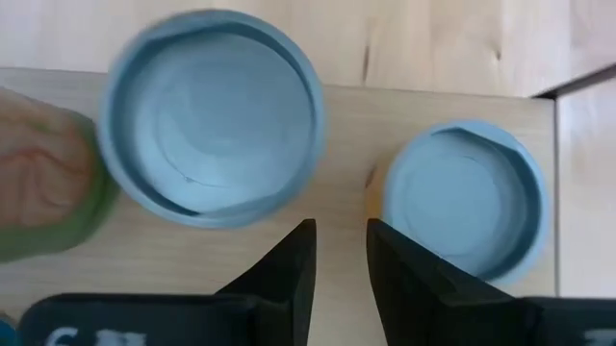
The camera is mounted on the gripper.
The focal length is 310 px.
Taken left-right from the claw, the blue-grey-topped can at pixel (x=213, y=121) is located 40mm to the left.
